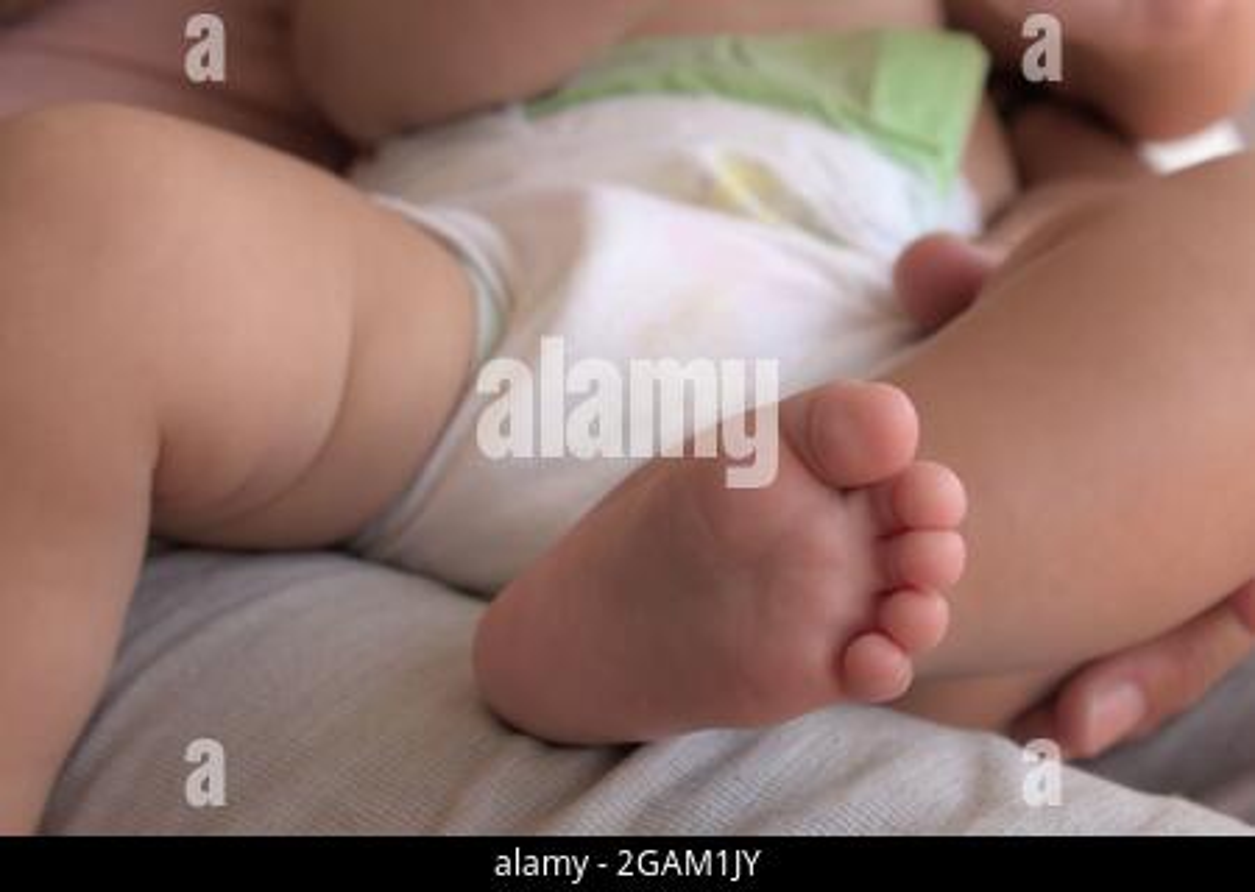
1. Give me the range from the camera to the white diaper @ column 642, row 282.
0.515 m
